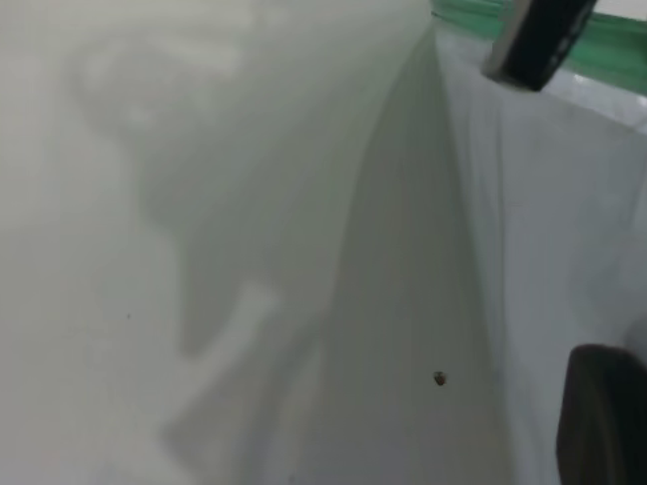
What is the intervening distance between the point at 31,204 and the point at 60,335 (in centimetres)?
4.3

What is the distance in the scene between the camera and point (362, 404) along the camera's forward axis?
0.272 metres

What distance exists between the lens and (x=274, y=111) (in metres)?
0.298

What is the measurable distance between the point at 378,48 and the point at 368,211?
7.0cm

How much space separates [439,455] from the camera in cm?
26.9

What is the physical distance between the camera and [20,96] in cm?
27.0

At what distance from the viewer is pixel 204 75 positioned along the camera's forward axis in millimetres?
294

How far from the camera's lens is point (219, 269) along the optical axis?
271 mm

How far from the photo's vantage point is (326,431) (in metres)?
0.265

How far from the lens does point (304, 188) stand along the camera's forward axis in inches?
11.43

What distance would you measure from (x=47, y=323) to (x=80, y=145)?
6.1cm

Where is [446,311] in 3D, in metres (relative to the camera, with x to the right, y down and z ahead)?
(0.043, 0.024, 0.283)

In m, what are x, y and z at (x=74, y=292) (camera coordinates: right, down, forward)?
(-0.077, 0.015, 0.254)

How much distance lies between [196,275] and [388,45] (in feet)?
0.403

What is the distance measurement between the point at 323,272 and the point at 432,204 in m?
0.049

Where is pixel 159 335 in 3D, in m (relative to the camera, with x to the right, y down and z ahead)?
(-0.051, 0.029, 0.258)

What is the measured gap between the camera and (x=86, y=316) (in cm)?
25.2

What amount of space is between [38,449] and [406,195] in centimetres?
14.8
